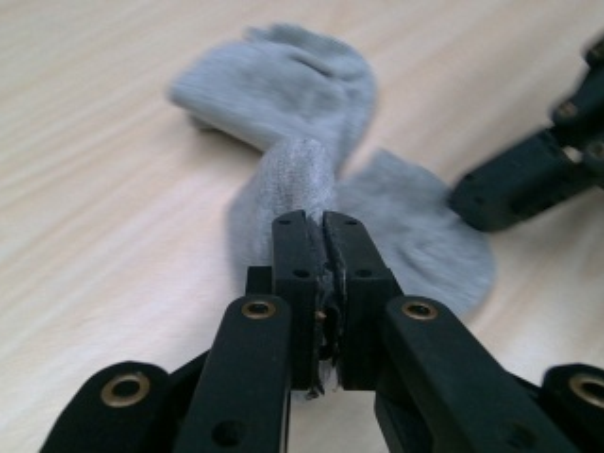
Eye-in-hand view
Q: Estimate the grey sock located at (278, 85)'s real width, not how big it looks in the image. Answer in centimeters. Reply in plain English.
A: Width-wise, the grey sock located at (278, 85) comes in at 8.1 centimeters.
